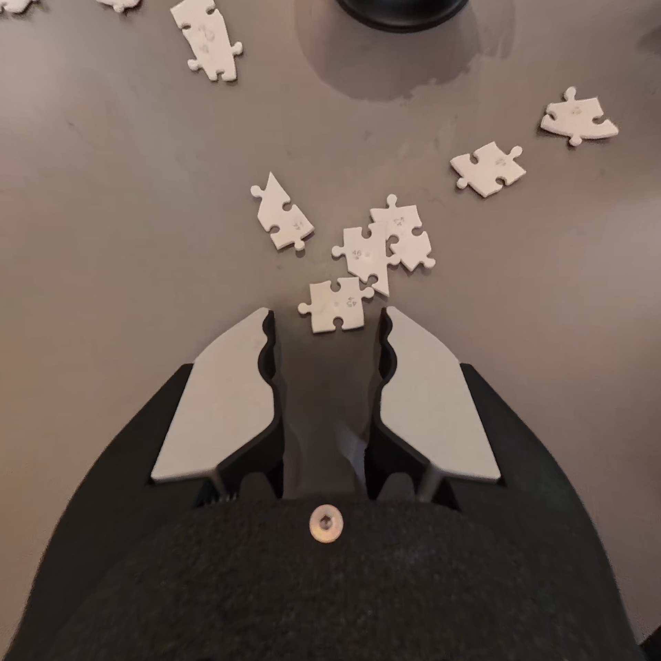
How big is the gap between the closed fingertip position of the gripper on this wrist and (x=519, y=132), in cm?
15.2

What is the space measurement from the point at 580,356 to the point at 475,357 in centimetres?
5.2

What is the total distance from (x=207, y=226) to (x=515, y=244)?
0.556ft

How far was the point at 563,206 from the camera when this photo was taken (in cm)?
15.2

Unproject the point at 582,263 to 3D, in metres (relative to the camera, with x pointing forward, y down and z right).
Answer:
(0.148, -0.035, 0.134)

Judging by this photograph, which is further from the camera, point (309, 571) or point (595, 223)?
point (595, 223)

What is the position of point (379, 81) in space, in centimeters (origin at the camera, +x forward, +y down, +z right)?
(16.5, -14.8, 2.9)

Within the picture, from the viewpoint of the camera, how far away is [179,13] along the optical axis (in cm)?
17.1

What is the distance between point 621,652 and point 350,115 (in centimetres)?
21.4

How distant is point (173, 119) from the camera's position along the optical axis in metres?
0.165

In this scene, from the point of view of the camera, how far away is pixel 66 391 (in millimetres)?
145

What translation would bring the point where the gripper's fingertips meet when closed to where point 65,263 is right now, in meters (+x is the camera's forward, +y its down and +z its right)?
(0.011, -0.027, -0.146)

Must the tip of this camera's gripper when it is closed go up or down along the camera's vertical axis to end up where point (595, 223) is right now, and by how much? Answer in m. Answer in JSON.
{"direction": "up", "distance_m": 0.048}

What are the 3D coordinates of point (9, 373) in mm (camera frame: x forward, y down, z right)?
(147, 23, -170)

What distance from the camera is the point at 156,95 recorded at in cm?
16.7

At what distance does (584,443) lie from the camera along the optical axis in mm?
135

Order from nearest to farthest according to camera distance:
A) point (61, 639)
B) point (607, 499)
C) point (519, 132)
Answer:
point (61, 639)
point (607, 499)
point (519, 132)

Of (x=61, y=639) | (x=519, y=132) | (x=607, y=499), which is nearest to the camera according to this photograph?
(x=61, y=639)

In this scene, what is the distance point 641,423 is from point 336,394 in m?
0.150

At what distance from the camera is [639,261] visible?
5.78 inches

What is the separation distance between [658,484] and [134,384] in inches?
10.34

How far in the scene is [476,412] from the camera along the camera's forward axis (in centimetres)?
7.4

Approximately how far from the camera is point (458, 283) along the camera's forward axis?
14.8 centimetres

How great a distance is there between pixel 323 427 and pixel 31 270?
7.20 inches

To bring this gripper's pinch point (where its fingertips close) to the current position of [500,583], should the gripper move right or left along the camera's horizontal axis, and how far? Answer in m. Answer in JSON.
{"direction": "right", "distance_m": 0.027}

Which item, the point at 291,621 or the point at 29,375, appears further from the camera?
the point at 29,375

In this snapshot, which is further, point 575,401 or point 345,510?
point 575,401
